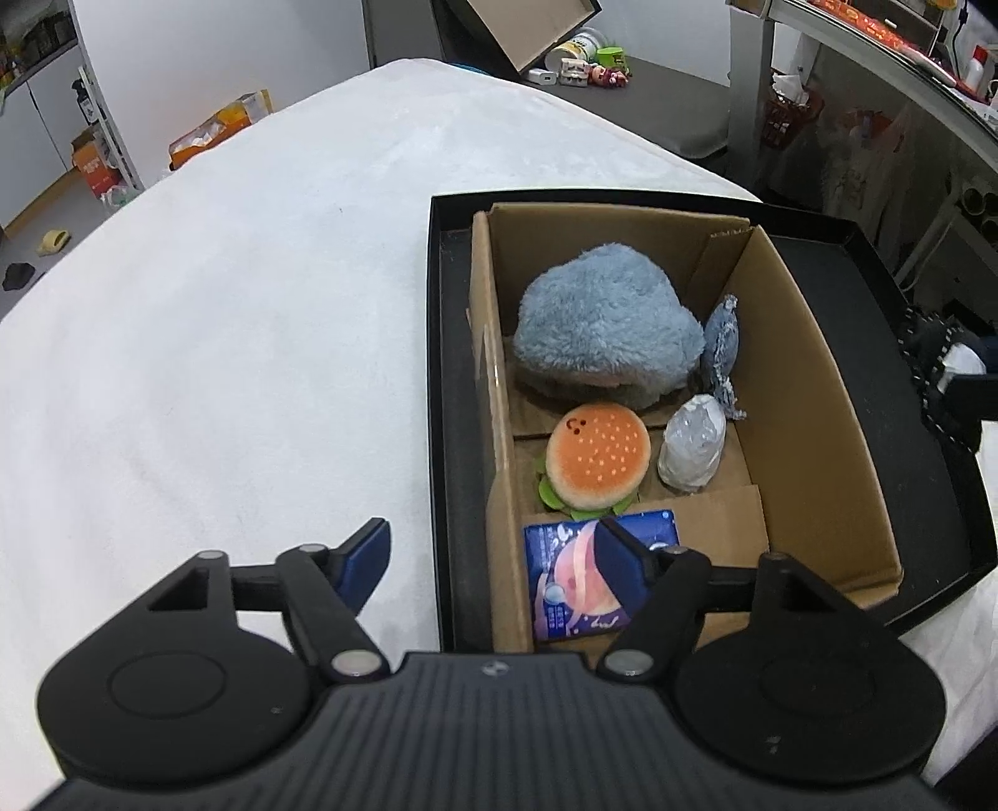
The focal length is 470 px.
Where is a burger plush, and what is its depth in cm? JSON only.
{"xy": [596, 456], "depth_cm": 21.2}
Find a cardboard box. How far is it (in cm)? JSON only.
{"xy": [805, 375], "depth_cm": 18.5}
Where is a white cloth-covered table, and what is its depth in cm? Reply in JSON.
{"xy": [219, 350], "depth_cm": 29.6}
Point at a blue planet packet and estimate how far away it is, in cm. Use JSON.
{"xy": [574, 581], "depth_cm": 19.0}
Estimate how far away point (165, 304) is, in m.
0.324
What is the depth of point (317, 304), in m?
0.313
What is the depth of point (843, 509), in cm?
16.0
